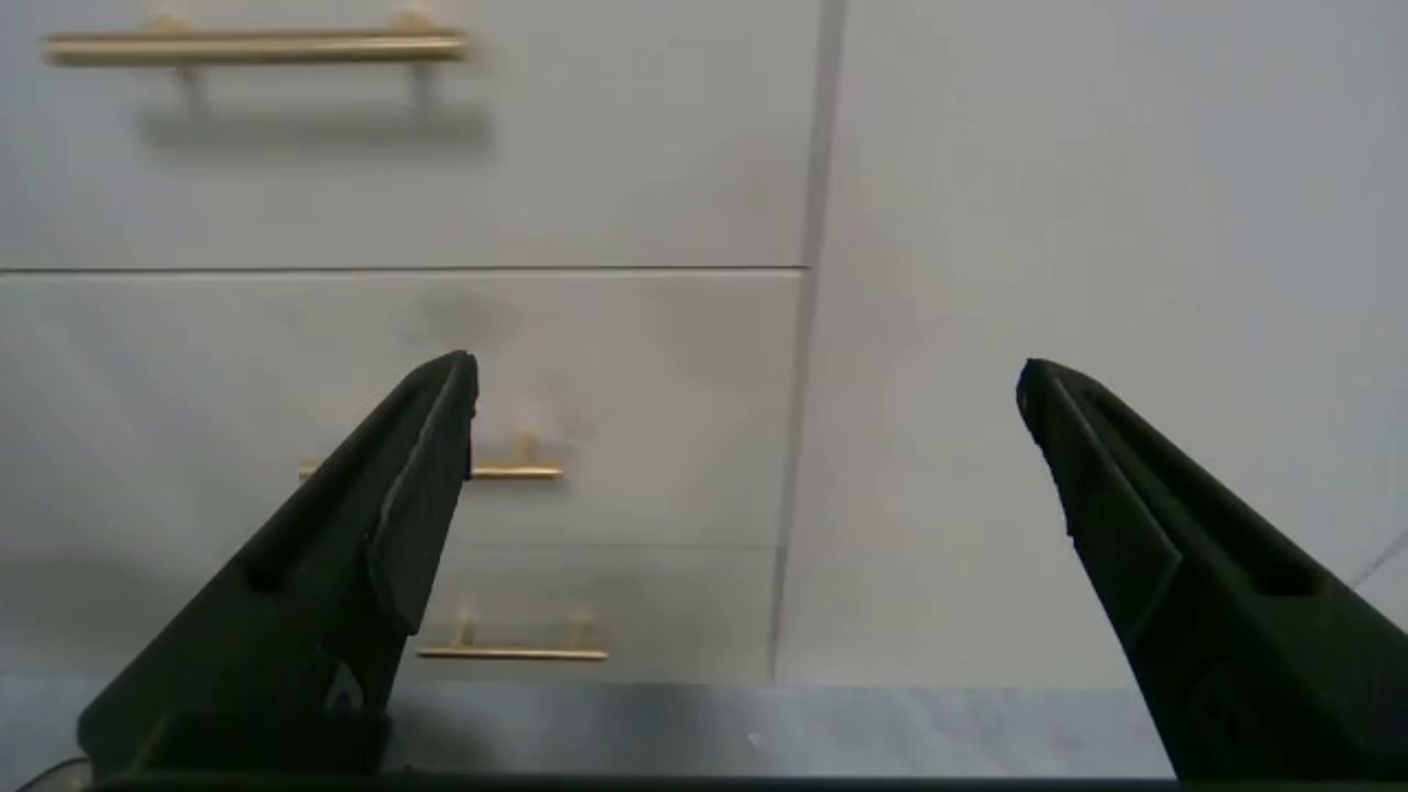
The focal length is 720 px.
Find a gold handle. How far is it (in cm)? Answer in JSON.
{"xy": [412, 42], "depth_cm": 25.0}
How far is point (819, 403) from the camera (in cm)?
41.3
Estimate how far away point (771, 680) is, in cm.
68.5
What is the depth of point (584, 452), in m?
0.444
